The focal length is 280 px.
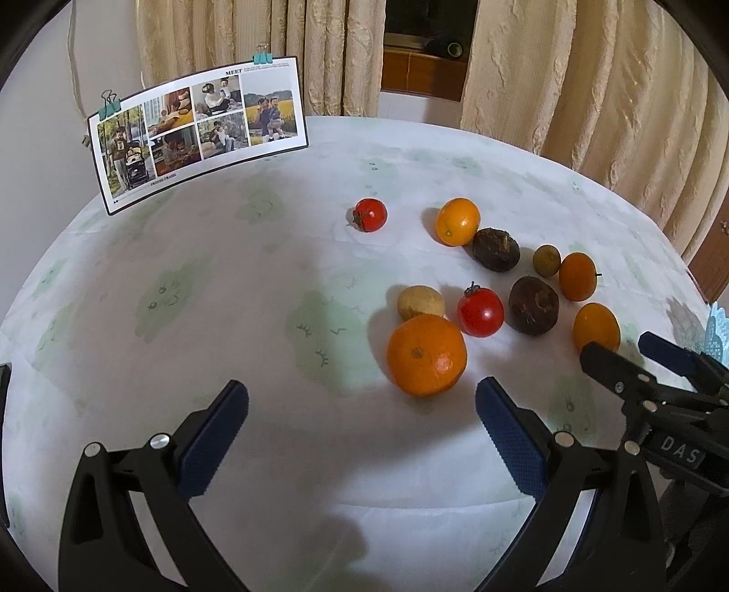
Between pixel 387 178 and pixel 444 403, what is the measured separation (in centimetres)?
24.7

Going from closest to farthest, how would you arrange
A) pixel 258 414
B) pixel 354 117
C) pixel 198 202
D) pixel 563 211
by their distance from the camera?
1. pixel 258 414
2. pixel 198 202
3. pixel 563 211
4. pixel 354 117

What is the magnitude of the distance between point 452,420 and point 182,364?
0.494 ft

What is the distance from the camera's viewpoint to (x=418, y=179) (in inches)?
11.63

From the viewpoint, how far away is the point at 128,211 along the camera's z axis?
241mm

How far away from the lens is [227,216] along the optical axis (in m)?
0.228

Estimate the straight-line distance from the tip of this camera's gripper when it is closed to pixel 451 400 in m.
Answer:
0.050

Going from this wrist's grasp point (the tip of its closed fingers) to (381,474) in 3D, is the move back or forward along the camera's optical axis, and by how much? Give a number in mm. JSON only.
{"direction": "back", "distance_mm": 22}

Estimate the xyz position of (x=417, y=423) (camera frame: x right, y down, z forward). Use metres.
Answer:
(0.027, 0.060, 0.125)

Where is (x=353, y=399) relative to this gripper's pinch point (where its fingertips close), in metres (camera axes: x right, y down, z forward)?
(-0.003, 0.014, 0.002)

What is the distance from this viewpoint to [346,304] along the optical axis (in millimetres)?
171

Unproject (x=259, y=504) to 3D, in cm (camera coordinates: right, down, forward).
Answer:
(-4.5, 9.0, 9.4)

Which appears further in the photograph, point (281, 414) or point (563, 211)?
point (563, 211)

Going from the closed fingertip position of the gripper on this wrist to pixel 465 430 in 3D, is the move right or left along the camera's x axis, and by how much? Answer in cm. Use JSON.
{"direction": "right", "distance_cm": 5.3}

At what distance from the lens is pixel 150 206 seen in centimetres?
24.4

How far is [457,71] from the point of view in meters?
0.485

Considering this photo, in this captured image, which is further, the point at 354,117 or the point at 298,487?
the point at 354,117

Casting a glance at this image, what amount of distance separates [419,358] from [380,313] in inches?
2.19

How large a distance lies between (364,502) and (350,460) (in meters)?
0.021

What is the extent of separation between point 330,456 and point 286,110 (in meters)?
0.392

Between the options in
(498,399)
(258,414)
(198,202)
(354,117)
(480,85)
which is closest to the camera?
(498,399)

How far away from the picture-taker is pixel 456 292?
185 millimetres

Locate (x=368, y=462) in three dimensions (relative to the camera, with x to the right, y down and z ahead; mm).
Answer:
(3, 73, 112)

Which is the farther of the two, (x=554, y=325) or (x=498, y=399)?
(x=554, y=325)

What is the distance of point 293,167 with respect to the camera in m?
0.301

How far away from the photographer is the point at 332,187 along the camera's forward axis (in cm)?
26.9

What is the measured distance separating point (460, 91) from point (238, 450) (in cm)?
79.0
